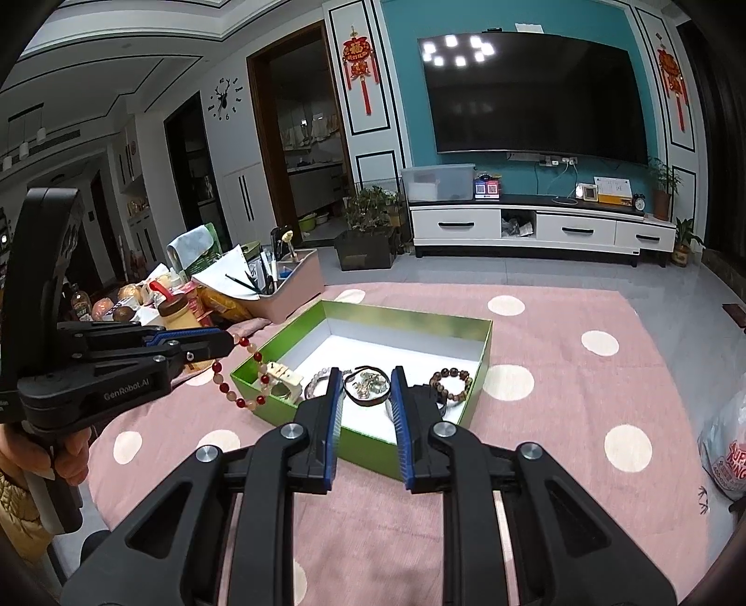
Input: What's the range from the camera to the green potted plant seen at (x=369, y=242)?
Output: About 1891 mm.
